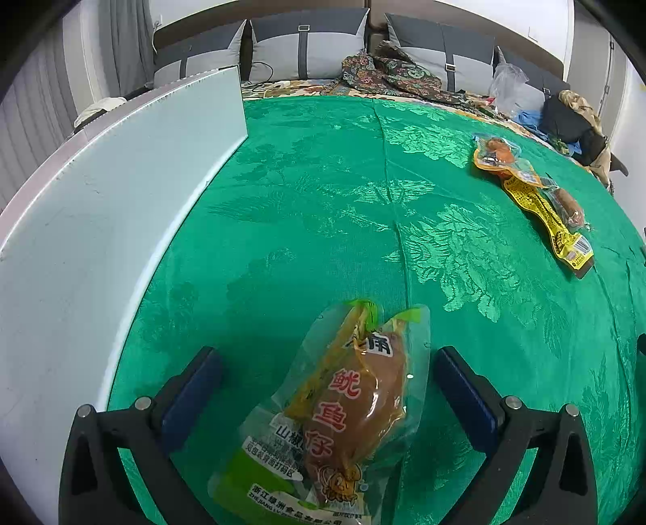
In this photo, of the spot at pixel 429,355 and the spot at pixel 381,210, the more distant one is the spot at pixel 381,210.
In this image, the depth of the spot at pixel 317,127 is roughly 278 millimeters.
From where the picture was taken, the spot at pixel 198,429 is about 90 millimeters away.
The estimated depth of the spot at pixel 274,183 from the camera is 198 millimeters.
